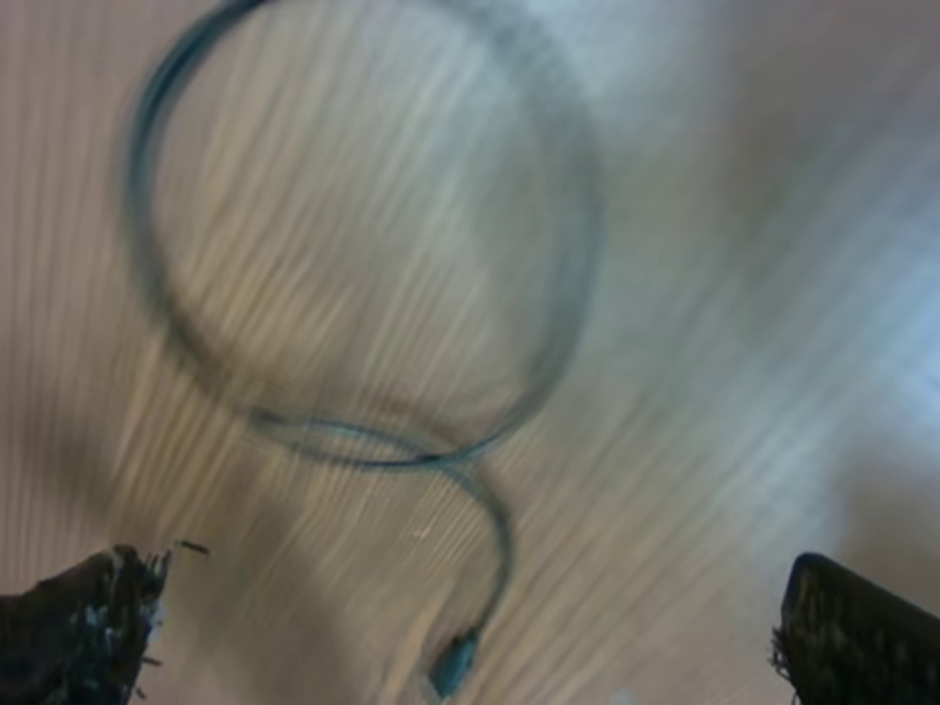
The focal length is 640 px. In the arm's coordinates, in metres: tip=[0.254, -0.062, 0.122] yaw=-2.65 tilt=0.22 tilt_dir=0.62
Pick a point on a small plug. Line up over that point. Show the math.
Small plug: pixel (451, 668)
Spot straight below the gripper: (567, 281)
Error right in the image ~ -0.042 m
Error up in the image ~ -0.204 m
Image right, in the arm's axes = (cos(yaw), sin(yaw)) = (cos(-2.65), sin(-2.65)) = (-0.882, -0.472)
Image up, in the arm's axes = (-sin(yaw), cos(yaw)) = (0.472, -0.882)
Move = error right * image right + error up * image up = -0.042 * (-0.882, -0.472) + (-0.204) * (0.472, -0.882) = (-0.059, 0.200) m
New position = tip + move = (0.254, -0.062) + (-0.059, 0.200) = (0.195, 0.138) m
Length of the move = sqrt((-0.059)**2 + 0.200**2) = 0.209 m
Lined up already (within 0.02 m)? 0.209 >= 0.02, so no
